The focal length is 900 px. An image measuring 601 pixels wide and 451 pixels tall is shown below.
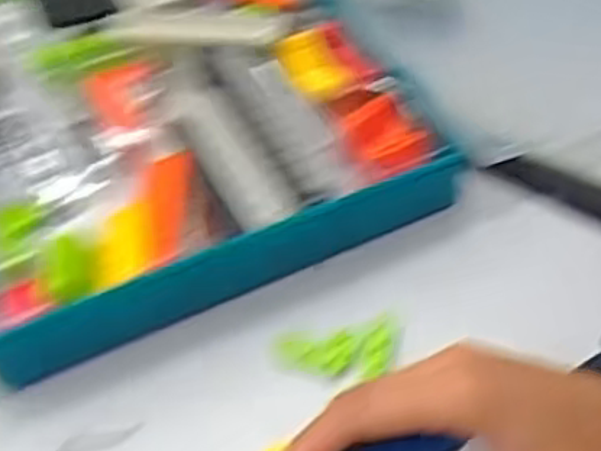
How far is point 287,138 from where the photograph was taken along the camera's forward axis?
489mm

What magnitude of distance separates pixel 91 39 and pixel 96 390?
0.226m

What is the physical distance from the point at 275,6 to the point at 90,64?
116mm

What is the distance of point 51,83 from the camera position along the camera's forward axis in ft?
1.819

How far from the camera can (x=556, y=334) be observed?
0.460 meters

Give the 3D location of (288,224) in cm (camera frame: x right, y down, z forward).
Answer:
(-0.5, -0.1, 44.5)

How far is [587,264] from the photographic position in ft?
1.584

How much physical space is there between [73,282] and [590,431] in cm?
24.6

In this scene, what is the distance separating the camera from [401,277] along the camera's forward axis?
476mm

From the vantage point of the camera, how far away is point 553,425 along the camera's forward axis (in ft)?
1.041

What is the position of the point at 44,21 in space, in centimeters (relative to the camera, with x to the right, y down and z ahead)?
(-15.3, -12.5, 57.9)

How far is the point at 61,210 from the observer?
51.9cm

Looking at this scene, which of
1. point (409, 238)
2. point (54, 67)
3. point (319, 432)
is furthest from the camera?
point (54, 67)

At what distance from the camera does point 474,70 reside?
624 millimetres

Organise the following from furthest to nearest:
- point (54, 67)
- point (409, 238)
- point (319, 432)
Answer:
point (54, 67)
point (409, 238)
point (319, 432)

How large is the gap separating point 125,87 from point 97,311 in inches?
6.42

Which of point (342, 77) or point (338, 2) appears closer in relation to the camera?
point (342, 77)

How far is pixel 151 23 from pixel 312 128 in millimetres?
137

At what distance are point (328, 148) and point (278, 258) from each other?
0.226 feet

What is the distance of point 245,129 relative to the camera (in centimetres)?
49.3

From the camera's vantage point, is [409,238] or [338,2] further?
[338,2]

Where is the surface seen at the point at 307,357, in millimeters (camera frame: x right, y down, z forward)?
(5, 63, 436)
